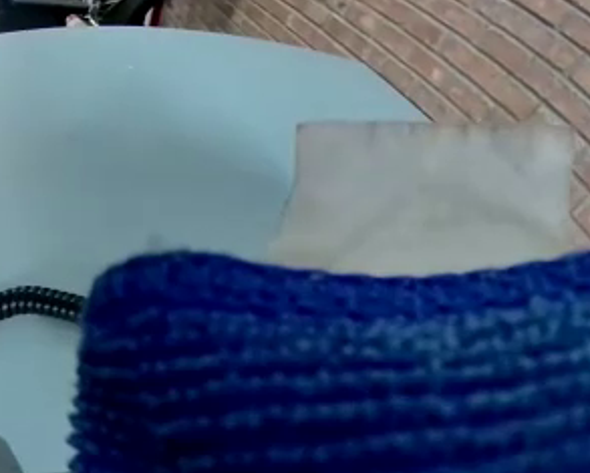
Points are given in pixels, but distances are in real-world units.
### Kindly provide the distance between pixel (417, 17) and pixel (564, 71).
13.7 inches.

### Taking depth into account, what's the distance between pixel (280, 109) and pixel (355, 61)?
16.7 inches.

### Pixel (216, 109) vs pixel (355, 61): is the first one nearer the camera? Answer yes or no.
Yes.

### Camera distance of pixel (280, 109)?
15.5 inches.

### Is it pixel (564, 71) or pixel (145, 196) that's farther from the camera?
Pixel (564, 71).

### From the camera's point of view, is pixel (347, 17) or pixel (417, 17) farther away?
Pixel (347, 17).

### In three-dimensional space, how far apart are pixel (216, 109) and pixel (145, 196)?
6.1 inches.

